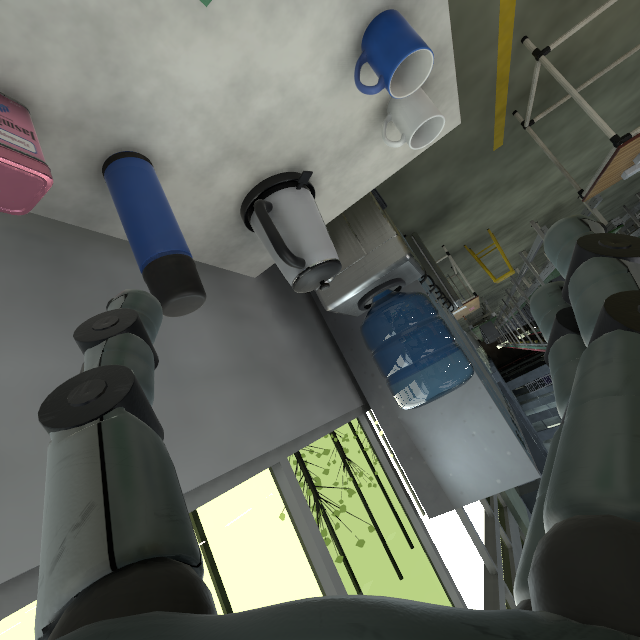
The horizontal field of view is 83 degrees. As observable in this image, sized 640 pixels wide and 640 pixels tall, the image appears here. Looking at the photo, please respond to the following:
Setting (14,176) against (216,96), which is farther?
(216,96)

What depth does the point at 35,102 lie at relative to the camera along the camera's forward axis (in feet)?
1.464

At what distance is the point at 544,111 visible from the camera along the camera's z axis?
8.023ft

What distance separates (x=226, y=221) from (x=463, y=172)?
2780 millimetres

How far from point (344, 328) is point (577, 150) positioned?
3.804 m

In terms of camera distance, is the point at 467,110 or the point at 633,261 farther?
the point at 467,110

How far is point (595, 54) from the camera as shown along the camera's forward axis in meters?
2.370

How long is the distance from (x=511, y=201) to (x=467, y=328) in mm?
18800

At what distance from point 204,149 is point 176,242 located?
209 mm

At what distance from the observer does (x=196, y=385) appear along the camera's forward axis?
81.6cm

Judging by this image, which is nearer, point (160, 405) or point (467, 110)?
point (160, 405)

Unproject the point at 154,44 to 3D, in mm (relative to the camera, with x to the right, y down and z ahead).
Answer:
(-206, -343, 450)

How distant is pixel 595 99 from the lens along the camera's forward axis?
2.938m

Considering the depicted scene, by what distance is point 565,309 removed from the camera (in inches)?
4.29

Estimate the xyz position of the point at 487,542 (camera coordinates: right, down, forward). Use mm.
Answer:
(1078, 1433, 2328)

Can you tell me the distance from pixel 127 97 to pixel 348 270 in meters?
0.773

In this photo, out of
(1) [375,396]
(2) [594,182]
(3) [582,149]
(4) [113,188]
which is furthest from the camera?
(3) [582,149]

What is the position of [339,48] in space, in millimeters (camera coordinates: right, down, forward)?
(31, -429, 572)

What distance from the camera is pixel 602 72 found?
91.43 inches

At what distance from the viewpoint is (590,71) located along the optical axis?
2526 mm

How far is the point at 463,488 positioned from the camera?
139.8 centimetres

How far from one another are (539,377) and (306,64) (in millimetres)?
36578

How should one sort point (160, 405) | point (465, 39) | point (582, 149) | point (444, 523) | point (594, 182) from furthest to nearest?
point (444, 523) → point (582, 149) → point (594, 182) → point (465, 39) → point (160, 405)
